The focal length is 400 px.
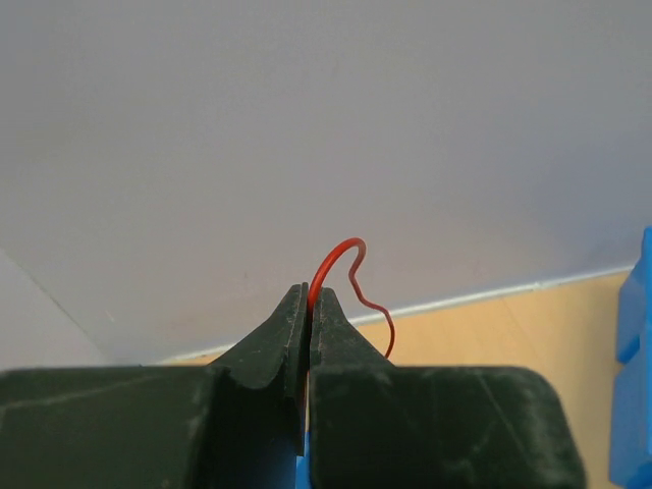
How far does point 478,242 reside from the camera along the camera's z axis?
0.51 metres

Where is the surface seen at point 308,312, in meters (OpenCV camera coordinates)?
(-0.006, 0.018, 0.114)

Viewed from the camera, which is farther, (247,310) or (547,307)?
(547,307)

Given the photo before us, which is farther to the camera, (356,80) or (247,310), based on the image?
(247,310)

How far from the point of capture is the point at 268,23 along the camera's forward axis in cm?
28.0

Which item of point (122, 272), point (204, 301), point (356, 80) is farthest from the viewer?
point (204, 301)

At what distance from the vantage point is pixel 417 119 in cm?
35.9

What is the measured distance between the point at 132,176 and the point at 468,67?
0.994 ft

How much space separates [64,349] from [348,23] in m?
0.45

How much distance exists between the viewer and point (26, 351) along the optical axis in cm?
39.1

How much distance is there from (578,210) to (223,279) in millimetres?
445

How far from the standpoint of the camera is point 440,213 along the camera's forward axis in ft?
1.49

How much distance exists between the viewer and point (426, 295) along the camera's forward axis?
0.57 metres

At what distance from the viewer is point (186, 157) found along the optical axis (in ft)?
1.13

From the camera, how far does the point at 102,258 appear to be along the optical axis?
16.23 inches

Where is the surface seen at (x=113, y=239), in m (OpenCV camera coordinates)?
(-0.217, -0.010, 0.398)

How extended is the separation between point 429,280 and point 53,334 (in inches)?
18.04

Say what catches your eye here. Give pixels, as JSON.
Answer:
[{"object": "red wire", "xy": [344, 248]}]
